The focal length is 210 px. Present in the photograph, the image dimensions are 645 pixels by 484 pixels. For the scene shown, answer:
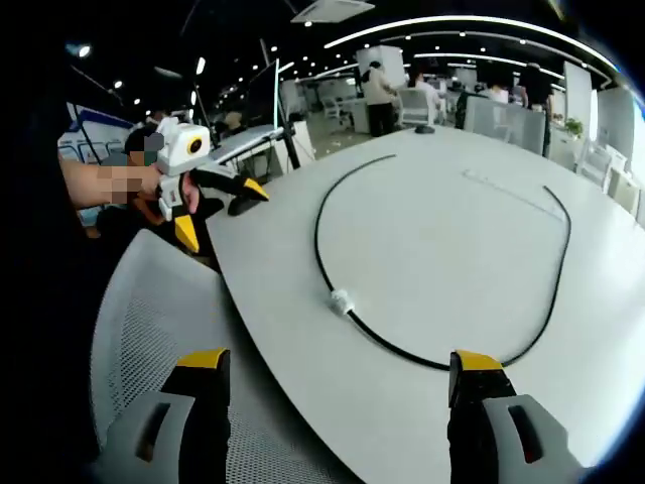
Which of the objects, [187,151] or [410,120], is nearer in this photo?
[187,151]

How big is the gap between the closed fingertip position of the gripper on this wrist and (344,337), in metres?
0.104

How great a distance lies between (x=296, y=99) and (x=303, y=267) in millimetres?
5664

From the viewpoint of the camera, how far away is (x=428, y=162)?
1.752ft

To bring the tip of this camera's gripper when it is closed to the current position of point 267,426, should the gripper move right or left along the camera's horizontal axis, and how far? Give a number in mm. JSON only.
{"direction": "left", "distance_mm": 71}

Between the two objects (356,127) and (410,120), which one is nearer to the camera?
(410,120)

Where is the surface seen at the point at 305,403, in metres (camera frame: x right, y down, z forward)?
(-0.027, 0.153, 0.172)

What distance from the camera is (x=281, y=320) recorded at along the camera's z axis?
10.04 inches

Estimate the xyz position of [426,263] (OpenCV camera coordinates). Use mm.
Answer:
(131, 18, 276)

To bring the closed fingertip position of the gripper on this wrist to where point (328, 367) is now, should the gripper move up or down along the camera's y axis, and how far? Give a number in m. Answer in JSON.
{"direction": "down", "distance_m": 0.060}

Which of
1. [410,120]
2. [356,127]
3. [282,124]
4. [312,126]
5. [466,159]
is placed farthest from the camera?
[312,126]

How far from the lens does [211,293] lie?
306 mm

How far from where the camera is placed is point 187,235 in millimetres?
212

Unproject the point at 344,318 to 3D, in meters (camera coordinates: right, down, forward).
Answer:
(0.014, 0.079, 0.242)

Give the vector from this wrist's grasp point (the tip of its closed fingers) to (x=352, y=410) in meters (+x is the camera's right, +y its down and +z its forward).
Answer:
(0.015, 0.090, 0.034)

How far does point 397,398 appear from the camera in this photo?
16.0 centimetres

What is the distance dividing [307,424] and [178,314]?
0.210m

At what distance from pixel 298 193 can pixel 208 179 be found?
26.6 cm

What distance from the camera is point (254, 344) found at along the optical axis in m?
0.249

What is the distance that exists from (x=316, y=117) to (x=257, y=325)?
5.444m

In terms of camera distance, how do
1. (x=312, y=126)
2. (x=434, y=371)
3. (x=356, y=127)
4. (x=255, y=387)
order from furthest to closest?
1. (x=312, y=126)
2. (x=356, y=127)
3. (x=255, y=387)
4. (x=434, y=371)

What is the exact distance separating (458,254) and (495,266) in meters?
0.062

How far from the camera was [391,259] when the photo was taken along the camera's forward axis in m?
0.295

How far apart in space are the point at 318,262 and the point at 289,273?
48 millimetres

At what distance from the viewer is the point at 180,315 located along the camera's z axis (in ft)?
0.730

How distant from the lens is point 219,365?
79mm

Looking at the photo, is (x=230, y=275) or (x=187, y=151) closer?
(x=187, y=151)
